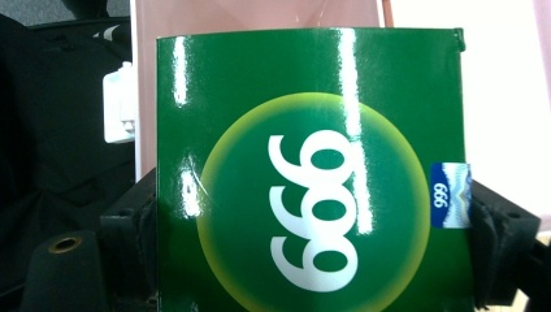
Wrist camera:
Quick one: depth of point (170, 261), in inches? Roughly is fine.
Approx. 3 inches
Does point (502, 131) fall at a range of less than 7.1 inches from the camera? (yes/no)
No
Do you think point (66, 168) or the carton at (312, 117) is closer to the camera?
The carton at (312, 117)
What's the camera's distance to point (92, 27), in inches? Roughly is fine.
Approx. 12 inches
